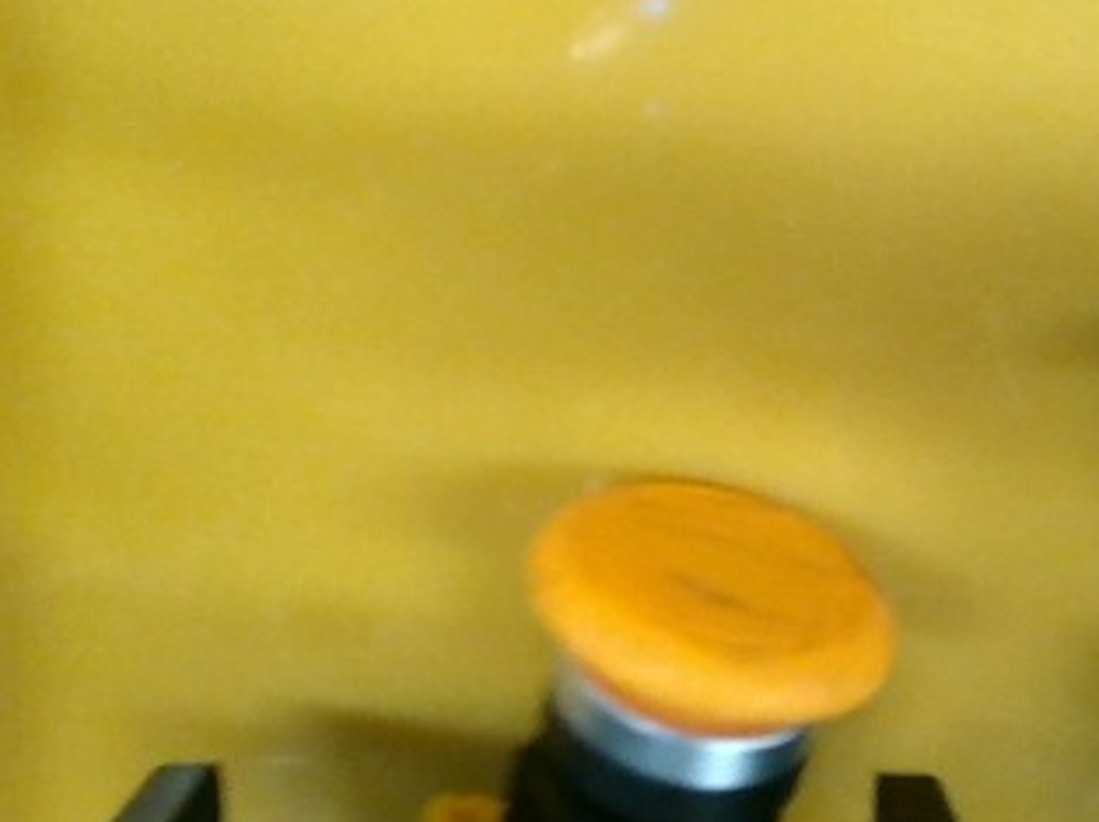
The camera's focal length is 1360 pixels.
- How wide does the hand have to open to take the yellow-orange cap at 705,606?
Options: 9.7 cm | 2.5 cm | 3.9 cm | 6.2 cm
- 3.9 cm
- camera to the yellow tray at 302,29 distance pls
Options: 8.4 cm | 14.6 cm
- 14.6 cm
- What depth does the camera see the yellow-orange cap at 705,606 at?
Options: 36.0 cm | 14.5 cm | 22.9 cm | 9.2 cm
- 14.5 cm
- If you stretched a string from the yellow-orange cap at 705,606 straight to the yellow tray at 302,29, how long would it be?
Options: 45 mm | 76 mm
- 76 mm
